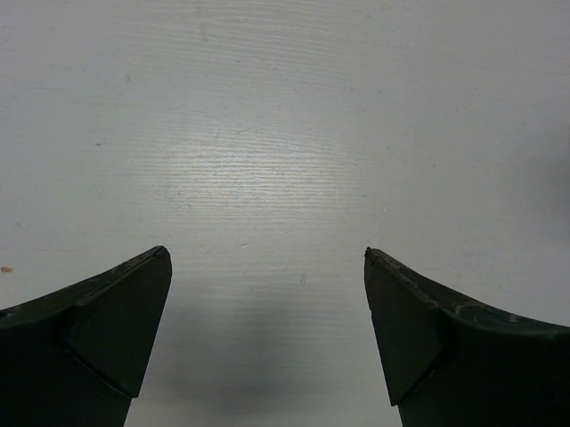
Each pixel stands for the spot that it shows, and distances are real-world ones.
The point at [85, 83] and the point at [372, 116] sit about 213 mm from each other.
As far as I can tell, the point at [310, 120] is 267 mm from the camera.
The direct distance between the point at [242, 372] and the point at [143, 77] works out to 222 mm.
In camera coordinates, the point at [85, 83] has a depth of 244 mm.
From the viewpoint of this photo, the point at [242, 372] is 246 mm away.
